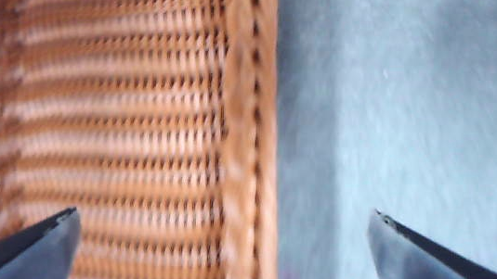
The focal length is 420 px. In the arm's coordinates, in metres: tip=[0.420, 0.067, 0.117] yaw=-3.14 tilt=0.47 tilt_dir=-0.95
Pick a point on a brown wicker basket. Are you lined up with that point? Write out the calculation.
Brown wicker basket: at (102, 47)
Spot straight below the gripper: (259, 202)
Error right in the image: about -0.098 m
Error up in the image: about 0.077 m
Image right, in the arm's axes = (cos(yaw), sin(yaw)) = (cos(-3.14), sin(-3.14)) = (-1.000, -0.002)
Image up, in the arm's axes = (-sin(yaw), cos(yaw)) = (0.002, -1.000)
Move = error right * image right + error up * image up = -0.098 * (-1.000, -0.002) + 0.077 * (0.002, -1.000) = (0.098, -0.077) m
Goal = tip + move = (0.420, 0.067) + (0.098, -0.077) = (0.518, -0.010) m
Length of the move = sqrt(0.098^2 + (-0.077)^2) = 0.125 m
Lined up (within 0.02 m)? 0.125 >= 0.02, so no
